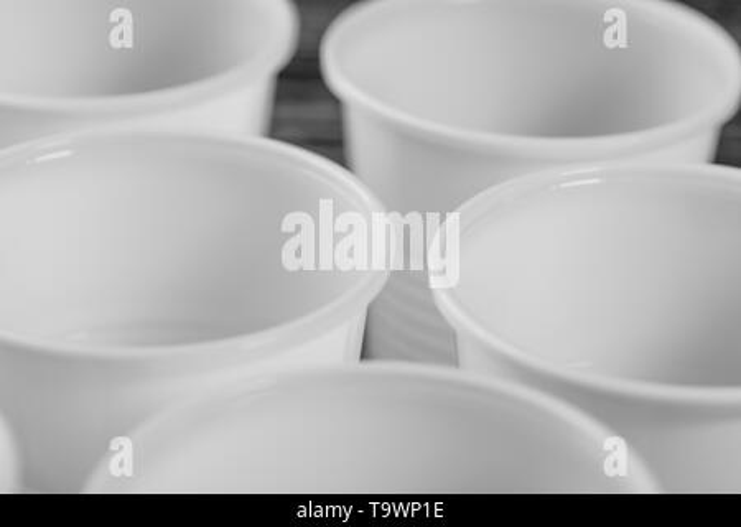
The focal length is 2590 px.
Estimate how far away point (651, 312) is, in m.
0.428
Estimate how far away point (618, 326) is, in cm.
42.8
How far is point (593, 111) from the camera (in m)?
0.514
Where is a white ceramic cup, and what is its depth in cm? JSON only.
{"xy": [372, 440], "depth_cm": 34.6}
